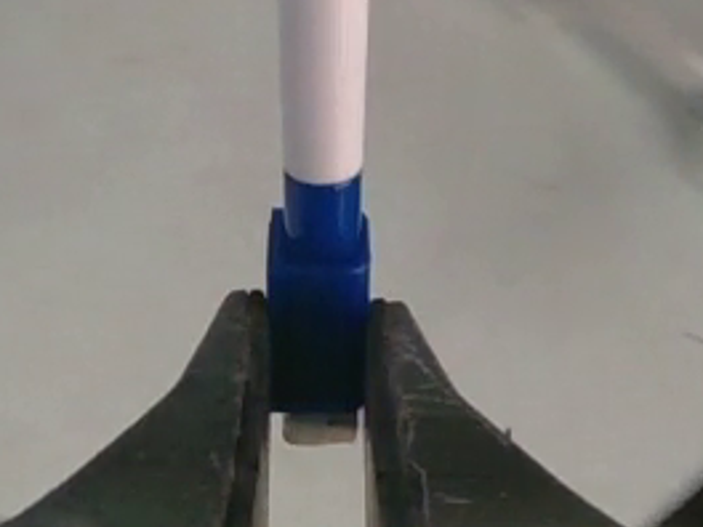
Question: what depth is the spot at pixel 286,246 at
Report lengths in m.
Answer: About 0.130 meters.

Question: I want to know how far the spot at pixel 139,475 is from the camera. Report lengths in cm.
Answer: Roughly 8.9 centimeters from the viewpoint.

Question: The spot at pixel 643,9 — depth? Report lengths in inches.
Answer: Maybe 16.0 inches.

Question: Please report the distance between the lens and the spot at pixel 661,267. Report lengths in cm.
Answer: 39.9 centimeters from the camera.

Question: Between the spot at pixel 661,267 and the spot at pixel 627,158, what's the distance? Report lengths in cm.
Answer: Just about 4.0 centimeters.

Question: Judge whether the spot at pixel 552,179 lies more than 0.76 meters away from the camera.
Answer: nope

